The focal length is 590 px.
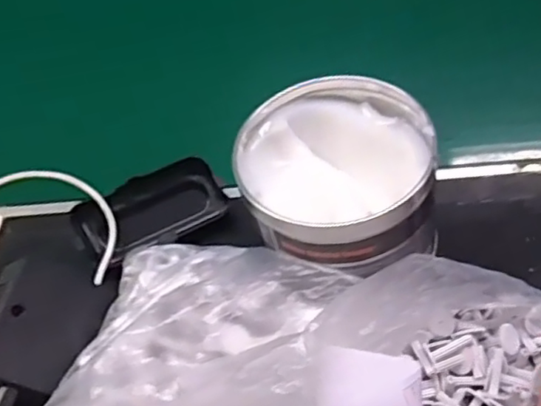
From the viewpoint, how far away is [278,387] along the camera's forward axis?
0.922 feet

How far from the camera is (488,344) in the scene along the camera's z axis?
0.367m

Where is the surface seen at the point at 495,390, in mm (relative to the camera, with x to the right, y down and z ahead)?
(142, 118, 341)

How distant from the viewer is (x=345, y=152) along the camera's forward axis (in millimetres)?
434

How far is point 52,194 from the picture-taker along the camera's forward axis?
1.593 ft

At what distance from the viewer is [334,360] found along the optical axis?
1.026 feet

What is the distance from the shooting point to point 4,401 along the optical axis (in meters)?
0.370

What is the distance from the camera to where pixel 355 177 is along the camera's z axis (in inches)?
16.85

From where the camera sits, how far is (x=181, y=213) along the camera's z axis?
51.3cm

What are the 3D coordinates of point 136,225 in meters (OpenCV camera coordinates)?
(-0.100, 0.022, 0.509)

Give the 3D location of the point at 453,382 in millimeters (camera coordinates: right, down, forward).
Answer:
(116, 115, 350)

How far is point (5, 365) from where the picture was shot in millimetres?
374
